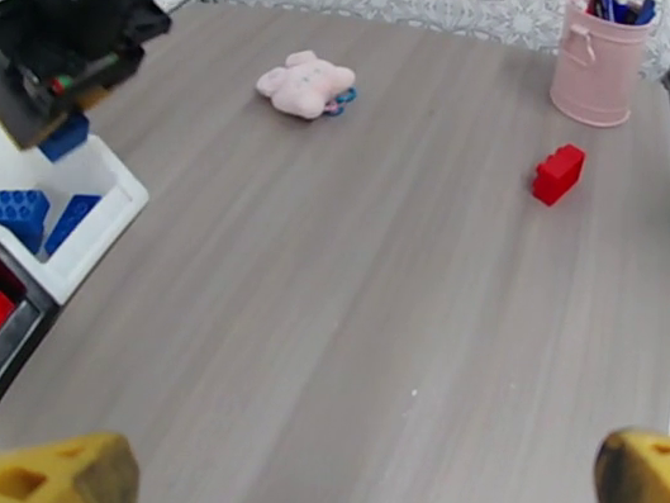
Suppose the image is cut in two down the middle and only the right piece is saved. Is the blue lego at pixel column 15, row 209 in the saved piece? No
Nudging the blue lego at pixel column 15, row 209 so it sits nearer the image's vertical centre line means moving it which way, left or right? Right
